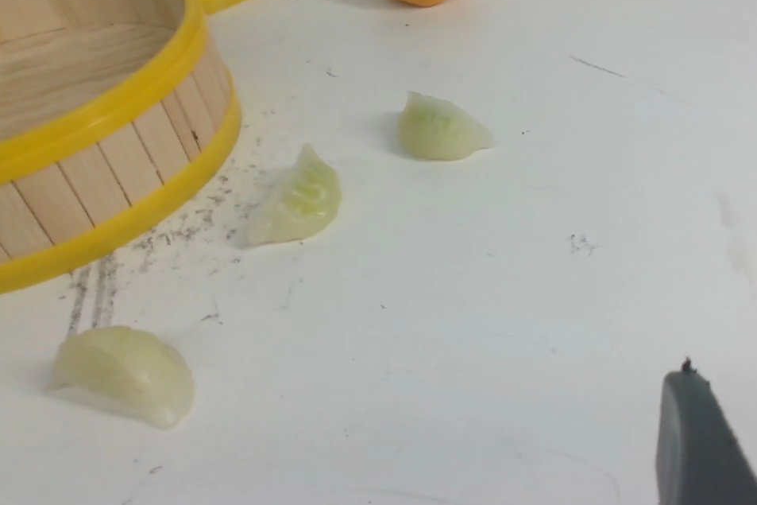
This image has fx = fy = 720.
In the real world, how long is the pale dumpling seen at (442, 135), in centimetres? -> I'd say 5.0 cm.
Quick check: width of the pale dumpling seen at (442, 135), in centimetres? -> It measures about 2.9 cm.
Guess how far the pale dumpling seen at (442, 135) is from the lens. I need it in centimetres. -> Roughly 36.2 cm from the viewpoint.
